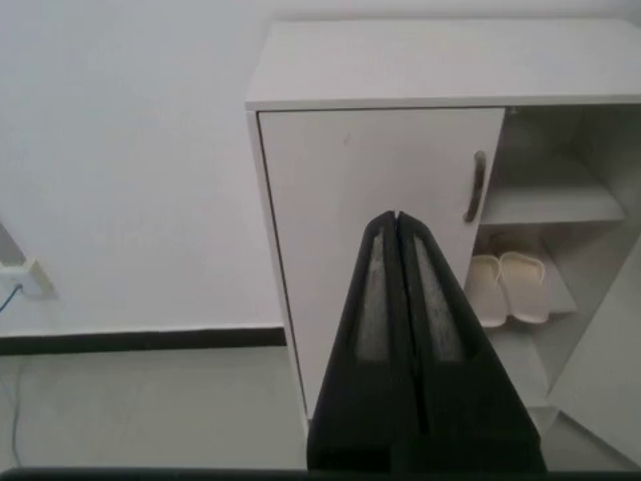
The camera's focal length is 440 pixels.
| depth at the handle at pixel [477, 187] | 399mm |
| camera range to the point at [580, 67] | 385mm |
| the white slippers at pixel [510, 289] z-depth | 651mm |
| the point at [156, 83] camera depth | 599mm |
